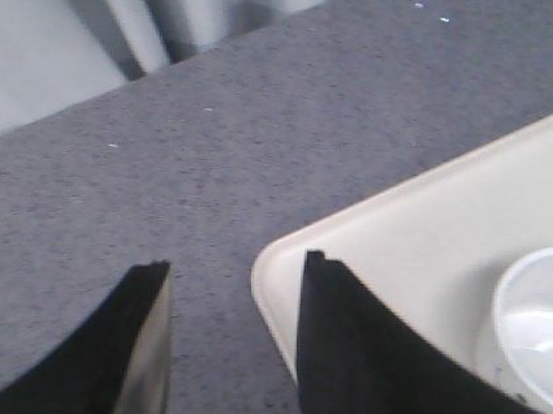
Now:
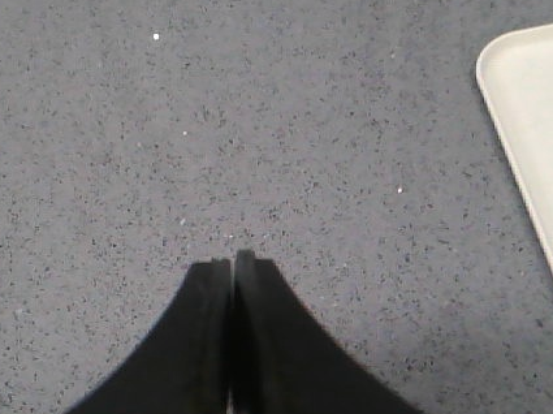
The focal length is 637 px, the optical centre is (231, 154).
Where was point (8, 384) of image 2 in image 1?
out of view
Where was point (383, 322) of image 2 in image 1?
out of view
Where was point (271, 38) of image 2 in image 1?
[52, 273]
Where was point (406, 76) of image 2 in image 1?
[190, 295]
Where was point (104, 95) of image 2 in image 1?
out of view
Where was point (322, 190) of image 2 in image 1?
out of view
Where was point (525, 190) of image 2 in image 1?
out of view
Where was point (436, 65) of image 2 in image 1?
[215, 278]
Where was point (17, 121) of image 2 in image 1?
out of view
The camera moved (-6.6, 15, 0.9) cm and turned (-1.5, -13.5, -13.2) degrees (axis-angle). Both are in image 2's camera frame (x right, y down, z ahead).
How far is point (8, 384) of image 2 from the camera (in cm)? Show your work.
Same point in image 1: out of view, so can't triangulate
Depth by eye: about 39.5 cm
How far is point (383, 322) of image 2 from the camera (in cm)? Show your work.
Same point in image 1: out of view, so can't triangulate
Depth by eye: about 36.7 cm
